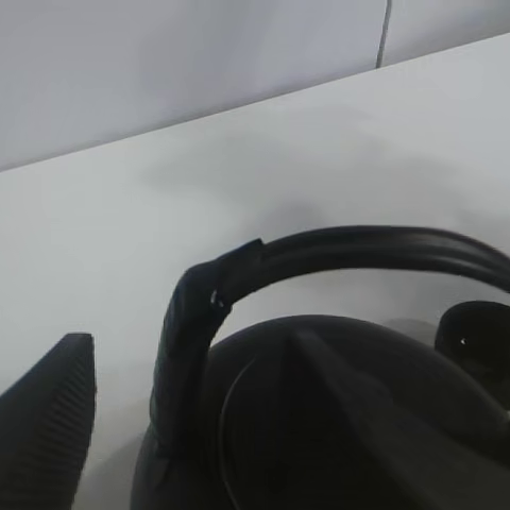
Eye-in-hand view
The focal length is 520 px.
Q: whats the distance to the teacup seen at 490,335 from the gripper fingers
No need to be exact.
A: 20 centimetres
